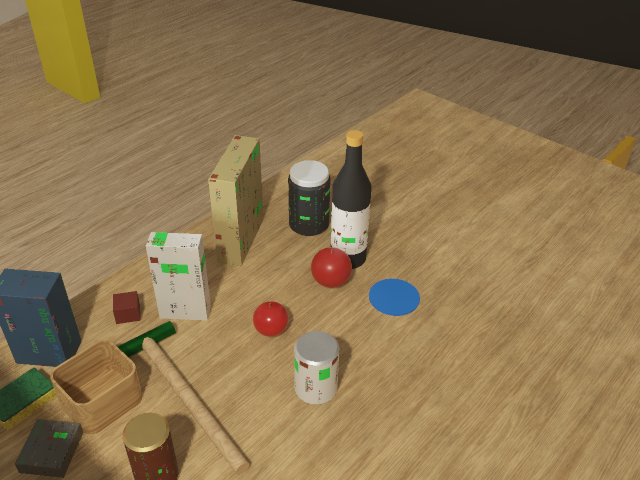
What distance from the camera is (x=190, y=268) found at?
1.231 meters

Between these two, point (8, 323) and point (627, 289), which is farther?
point (627, 289)

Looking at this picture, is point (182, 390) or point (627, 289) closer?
point (182, 390)

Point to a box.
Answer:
[236,199]

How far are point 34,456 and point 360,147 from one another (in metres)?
0.752

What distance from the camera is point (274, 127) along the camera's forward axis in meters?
3.137

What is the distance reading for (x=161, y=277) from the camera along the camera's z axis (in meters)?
1.249

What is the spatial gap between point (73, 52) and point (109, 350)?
230.6 cm

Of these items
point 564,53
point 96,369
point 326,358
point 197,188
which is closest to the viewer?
point 326,358

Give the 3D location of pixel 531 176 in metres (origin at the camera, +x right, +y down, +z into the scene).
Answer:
(0.523, -0.157, 1.703)

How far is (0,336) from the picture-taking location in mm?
2152

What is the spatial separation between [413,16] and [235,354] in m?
3.228

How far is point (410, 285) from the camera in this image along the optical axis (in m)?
1.393

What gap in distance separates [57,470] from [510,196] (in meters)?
1.131

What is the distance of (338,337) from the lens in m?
1.289

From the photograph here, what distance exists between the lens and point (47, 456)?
3.473ft

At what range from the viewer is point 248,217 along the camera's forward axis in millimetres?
1429

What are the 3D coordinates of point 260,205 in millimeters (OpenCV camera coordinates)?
(-130, -76, 1511)
